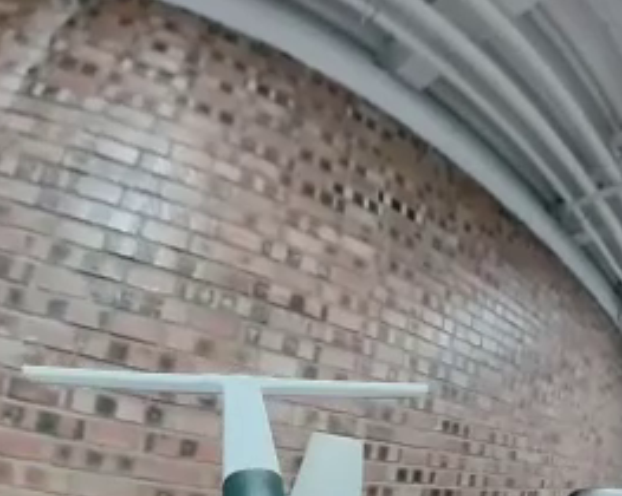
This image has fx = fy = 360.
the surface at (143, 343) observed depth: 71.1 cm
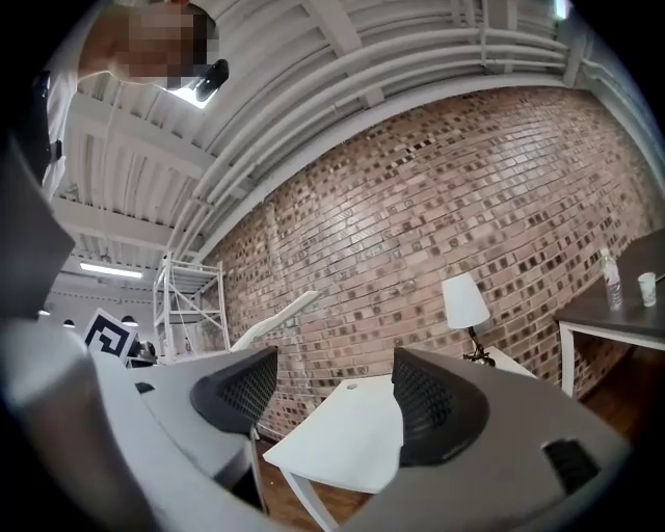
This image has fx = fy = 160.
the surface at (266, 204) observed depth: 137.6 cm
